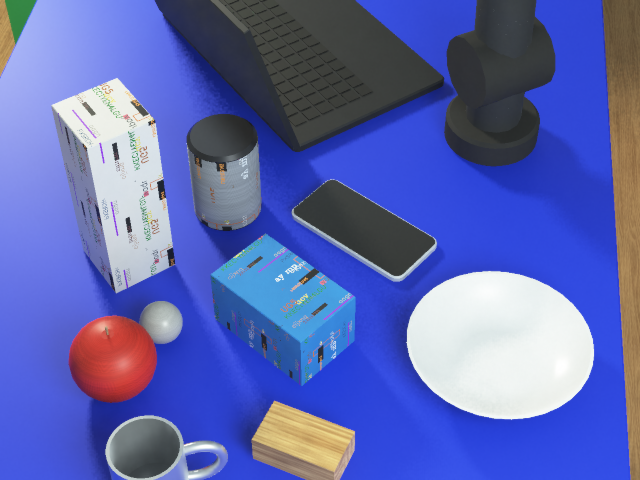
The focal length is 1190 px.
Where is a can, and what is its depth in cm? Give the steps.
Pixel: (224, 171)
Opposite edges: (220, 114), (228, 230)
Size in the image = sqrt((228 - 220)^2 + (230 - 114)^2) = 116 px
Physical size: about 12.6 cm
Distance from the camera = focal length * physical size / size in the image = 1190 * 12.6 / 116 = 129.3 cm
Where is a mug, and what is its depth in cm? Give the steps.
Pixel: (157, 452)
Opposite edges: (106, 447), (224, 447)
Size in the image = 224 - 106 = 118 px
Physical size: about 10.1 cm
Distance from the camera = focal length * physical size / size in the image = 1190 * 10.1 / 118 = 101.9 cm
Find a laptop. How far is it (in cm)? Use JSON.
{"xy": [305, 61], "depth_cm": 147.0}
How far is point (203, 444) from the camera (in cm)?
103.0
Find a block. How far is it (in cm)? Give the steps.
Pixel: (303, 444)
Opposite edges: (258, 427), (347, 461)
Size in the image = sqrt((347 - 258)^2 + (461 - 427)^2) = 95 px
Physical size: about 8.7 cm
Distance from the camera = focal length * physical size / size in the image = 1190 * 8.7 / 95 = 109.0 cm
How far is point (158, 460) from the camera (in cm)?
108.7
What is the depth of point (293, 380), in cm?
115.8
